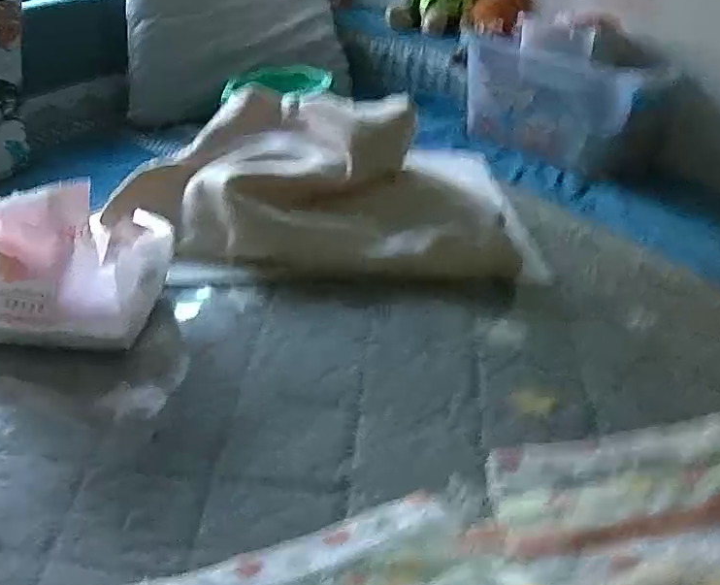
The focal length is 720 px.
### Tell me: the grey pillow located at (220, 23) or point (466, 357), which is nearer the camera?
Point (466, 357), I think.

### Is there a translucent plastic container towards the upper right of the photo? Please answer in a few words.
Yes, there is.

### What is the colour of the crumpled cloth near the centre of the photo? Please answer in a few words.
Beige

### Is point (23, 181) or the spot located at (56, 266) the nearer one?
The spot located at (56, 266) sits closer.

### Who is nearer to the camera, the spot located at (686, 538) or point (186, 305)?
The spot located at (686, 538) is nearer.

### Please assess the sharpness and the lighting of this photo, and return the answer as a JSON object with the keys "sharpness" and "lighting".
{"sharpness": "blurry", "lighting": "dim"}

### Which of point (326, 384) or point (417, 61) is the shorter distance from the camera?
The nearer one is point (326, 384).

